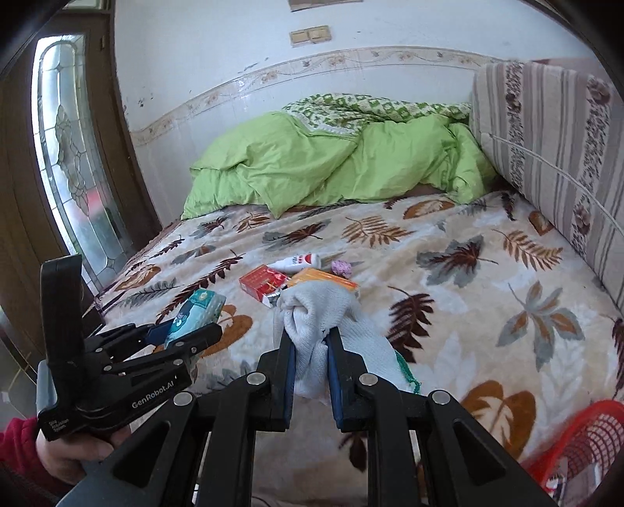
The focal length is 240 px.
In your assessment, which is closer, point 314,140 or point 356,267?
point 356,267

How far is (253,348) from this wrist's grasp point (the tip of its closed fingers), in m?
0.177

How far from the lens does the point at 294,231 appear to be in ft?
1.895

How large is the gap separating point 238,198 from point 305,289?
0.687m

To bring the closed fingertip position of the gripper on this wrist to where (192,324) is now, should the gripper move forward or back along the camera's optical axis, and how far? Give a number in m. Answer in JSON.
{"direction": "forward", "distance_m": 0.055}

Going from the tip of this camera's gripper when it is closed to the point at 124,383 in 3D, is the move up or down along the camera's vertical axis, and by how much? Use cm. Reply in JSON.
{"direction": "down", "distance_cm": 3.1}

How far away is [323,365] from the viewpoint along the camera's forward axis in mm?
100

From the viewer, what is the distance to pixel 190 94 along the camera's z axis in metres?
0.839

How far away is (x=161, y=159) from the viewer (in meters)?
1.044

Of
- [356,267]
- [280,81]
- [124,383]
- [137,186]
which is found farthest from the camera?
[137,186]

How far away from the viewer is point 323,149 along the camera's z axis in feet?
2.158

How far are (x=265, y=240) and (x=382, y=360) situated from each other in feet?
1.527

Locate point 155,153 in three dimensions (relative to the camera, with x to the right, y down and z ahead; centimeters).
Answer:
(-85.2, -65.0, 102.4)

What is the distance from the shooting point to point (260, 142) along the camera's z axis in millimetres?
669

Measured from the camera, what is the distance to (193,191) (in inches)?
32.97

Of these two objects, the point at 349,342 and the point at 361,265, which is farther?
the point at 361,265

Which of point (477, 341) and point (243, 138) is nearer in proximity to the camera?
point (477, 341)

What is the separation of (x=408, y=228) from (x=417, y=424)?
1.520 ft

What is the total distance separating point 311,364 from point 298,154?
0.676 meters

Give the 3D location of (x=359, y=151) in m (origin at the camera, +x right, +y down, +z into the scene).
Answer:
(0.158, -0.361, 0.656)

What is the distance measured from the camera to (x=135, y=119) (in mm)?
889

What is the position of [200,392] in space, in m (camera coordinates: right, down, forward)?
(-0.125, 0.142, 0.231)

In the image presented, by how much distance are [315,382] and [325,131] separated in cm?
73.9

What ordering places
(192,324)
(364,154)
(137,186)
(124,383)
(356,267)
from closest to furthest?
(124,383) < (192,324) < (356,267) < (364,154) < (137,186)

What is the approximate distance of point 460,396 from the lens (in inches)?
6.59

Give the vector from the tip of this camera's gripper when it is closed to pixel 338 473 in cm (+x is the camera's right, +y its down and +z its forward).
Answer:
(2.5, 14.0, 2.0)

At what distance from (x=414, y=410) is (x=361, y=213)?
0.564 metres
